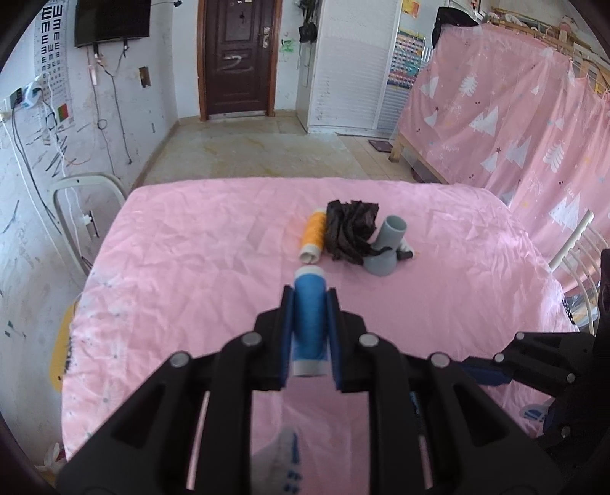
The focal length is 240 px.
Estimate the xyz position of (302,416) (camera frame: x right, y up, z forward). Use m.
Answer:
(-0.003, -0.103, 0.109)

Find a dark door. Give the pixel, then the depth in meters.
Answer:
(236, 57), 1.951 meters

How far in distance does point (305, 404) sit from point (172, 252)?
15.9 centimetres

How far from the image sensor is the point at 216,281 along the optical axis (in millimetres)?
168

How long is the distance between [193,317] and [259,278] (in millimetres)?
59

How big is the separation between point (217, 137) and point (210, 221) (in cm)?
226.6

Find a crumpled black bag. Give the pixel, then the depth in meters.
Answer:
[351,230], 0.163 meters

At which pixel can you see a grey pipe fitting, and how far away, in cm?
(382, 264), 18.8 cm

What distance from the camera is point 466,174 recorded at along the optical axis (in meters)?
1.250

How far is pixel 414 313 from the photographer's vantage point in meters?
0.168

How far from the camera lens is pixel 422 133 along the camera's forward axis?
5.110ft

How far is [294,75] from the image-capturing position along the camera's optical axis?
2248 mm

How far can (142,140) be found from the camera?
139.3 centimetres

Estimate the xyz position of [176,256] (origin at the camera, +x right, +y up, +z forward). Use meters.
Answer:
(-0.112, -0.014, 0.177)

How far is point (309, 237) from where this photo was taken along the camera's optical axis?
19.2 cm

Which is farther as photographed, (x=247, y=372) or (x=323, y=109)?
(x=323, y=109)

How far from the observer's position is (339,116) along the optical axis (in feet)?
7.220

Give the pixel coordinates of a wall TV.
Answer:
[113, 19]

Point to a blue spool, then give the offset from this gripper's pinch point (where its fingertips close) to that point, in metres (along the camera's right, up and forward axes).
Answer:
(310,316), offset (0.001, -0.002, -0.020)

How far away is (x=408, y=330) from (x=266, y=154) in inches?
76.02

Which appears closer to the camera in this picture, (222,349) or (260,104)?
(222,349)

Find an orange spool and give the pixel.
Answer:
(314, 234)

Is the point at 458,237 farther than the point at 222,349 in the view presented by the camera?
Yes
